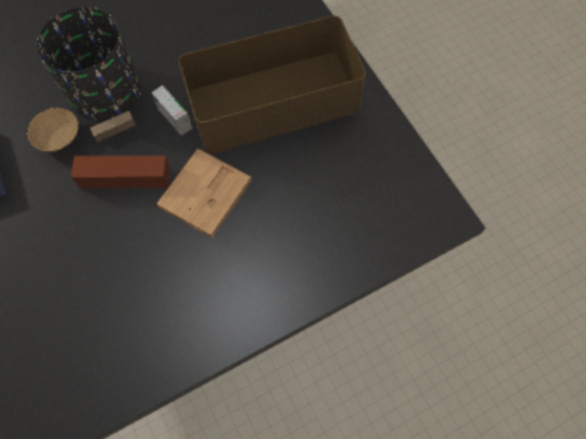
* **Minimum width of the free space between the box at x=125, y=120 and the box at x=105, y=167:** 5.2 cm
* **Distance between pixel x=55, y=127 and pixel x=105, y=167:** 16.1 cm
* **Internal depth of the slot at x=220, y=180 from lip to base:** 0.7 cm
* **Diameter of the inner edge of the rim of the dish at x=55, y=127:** 8.6 cm
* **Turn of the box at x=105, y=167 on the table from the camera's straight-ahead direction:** 88°
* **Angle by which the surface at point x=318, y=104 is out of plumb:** 0°
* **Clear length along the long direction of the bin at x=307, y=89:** 29.6 cm
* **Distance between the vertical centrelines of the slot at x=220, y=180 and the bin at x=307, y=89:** 19.4 cm
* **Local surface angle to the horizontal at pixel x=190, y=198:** 0°
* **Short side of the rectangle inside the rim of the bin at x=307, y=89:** 14.2 cm
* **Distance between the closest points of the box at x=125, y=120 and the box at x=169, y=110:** 5.0 cm
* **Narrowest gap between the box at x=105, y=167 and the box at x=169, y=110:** 6.6 cm
